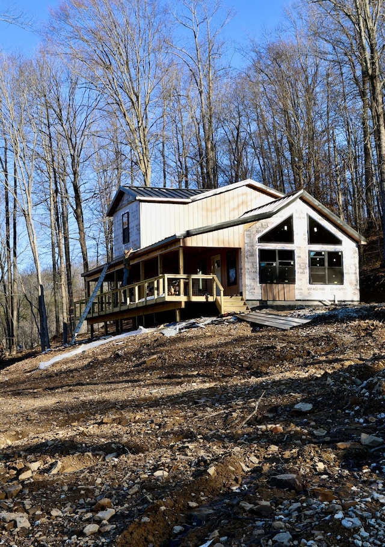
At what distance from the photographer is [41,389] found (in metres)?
14.0

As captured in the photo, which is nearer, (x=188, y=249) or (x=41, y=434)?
(x=41, y=434)

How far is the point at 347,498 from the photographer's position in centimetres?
414

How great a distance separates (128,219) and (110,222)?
11247 mm

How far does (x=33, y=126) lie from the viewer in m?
31.3

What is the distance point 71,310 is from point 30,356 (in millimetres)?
8627

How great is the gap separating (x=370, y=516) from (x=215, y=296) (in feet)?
56.2

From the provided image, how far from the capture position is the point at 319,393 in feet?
25.1

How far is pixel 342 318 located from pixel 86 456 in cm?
1087

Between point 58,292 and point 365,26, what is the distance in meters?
32.9

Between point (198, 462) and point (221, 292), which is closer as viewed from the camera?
point (198, 462)

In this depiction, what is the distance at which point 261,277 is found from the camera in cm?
2214

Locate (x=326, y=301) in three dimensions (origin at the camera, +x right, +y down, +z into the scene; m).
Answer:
(5.38, 1.14, 22.50)

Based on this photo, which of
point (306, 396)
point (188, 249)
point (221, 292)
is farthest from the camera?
point (188, 249)

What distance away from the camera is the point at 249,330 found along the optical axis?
55.2 feet

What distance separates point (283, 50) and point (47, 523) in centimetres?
3457

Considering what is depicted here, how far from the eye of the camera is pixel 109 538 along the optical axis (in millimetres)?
4070

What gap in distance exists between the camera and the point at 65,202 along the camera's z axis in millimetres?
37062

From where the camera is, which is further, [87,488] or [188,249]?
[188,249]

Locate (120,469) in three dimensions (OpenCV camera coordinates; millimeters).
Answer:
(-721, 1962, 5613)

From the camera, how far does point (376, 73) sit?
2317 centimetres

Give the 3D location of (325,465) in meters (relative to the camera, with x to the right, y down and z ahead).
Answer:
(1.18, 1.70, 4.95)

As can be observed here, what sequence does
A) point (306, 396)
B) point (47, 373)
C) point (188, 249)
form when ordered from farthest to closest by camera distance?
point (188, 249)
point (47, 373)
point (306, 396)
